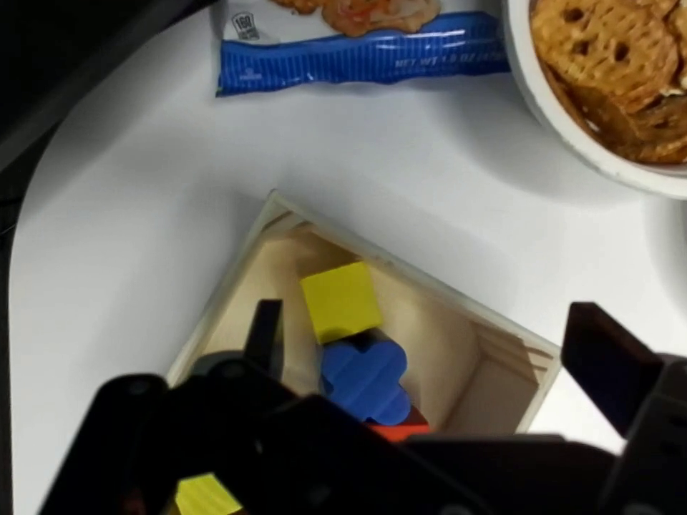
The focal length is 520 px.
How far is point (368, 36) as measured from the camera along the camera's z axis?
23.7cm

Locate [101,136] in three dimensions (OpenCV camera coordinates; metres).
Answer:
(-0.116, -0.058, 0.249)

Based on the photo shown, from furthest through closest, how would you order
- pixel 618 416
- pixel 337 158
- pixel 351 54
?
pixel 337 158, pixel 351 54, pixel 618 416

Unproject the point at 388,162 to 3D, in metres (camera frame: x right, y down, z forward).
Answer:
(0.022, -0.047, 0.263)

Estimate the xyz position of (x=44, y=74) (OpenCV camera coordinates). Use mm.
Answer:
(-93, -57, 160)

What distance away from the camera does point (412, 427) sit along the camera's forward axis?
227mm

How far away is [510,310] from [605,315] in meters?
0.123

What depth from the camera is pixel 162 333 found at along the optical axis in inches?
9.86

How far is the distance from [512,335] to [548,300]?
71mm

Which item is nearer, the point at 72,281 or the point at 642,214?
the point at 72,281

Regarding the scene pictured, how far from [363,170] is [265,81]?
0.063 meters

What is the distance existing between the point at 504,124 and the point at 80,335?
233 mm

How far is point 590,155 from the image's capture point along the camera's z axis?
211 mm

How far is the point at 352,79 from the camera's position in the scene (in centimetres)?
24.0

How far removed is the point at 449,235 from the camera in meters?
0.265

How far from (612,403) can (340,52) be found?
178mm

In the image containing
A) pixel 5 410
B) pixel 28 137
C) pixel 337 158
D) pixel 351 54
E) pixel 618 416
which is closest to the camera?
pixel 618 416

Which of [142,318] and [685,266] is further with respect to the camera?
[685,266]

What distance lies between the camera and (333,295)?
0.738 ft

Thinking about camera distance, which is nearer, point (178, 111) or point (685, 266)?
point (178, 111)

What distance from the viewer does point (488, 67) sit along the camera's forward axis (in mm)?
247

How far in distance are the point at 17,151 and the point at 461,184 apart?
0.193 metres

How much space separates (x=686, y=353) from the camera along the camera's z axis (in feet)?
0.906
